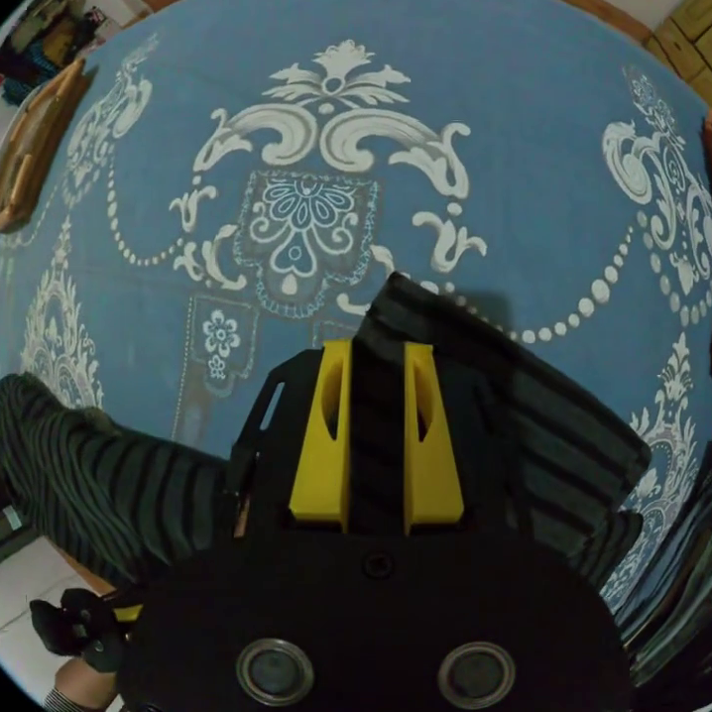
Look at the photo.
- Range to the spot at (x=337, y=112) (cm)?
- I'd estimate 19.1 centimeters.
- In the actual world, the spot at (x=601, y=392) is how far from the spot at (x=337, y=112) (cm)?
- Around 34.8 centimeters.
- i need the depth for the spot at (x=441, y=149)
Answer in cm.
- It's roughly 18.3 centimeters from the lens.
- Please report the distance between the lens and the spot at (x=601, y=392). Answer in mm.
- 190 millimeters from the camera.
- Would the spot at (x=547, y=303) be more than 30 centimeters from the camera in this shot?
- no
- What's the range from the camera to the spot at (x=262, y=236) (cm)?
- That's 22.2 centimeters.
